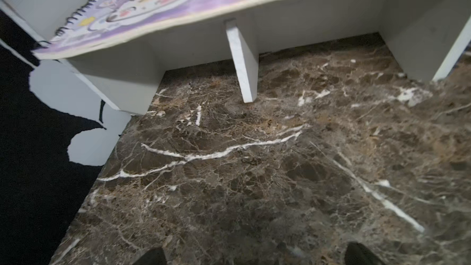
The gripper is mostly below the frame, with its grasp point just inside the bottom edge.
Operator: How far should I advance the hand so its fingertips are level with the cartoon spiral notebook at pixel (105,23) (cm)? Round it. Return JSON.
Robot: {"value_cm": 14}
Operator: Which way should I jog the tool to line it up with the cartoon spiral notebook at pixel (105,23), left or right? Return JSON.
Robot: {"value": "left"}
